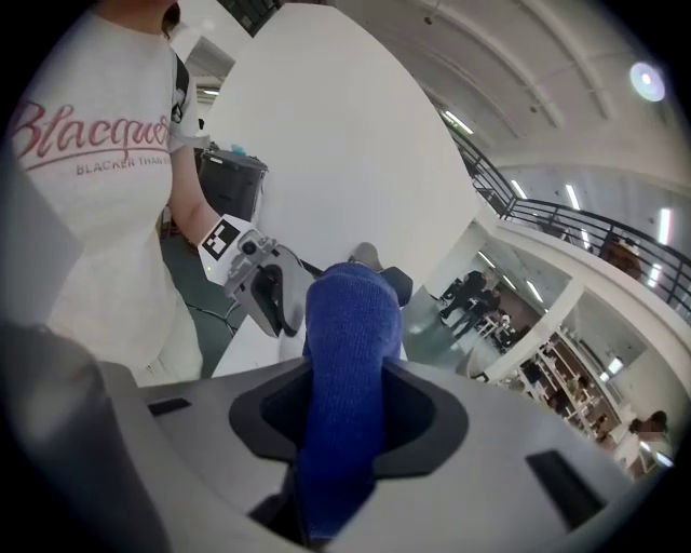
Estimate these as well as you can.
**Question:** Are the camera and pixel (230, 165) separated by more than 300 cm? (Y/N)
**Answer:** N

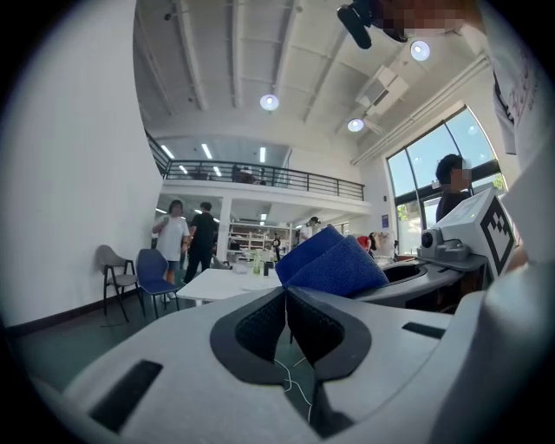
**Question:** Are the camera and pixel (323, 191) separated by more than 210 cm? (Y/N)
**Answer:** Y

